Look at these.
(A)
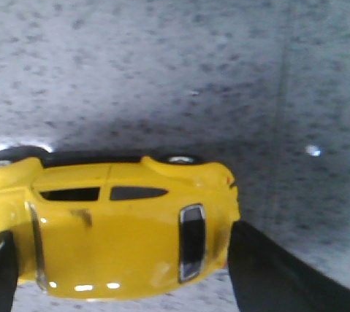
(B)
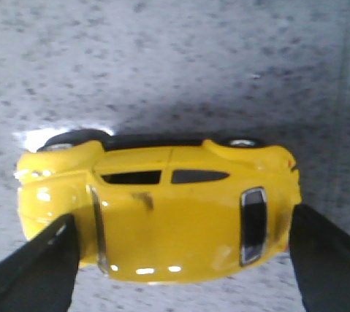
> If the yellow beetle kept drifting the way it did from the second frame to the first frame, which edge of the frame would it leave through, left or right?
Left.
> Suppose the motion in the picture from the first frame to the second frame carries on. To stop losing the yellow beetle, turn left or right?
Right.
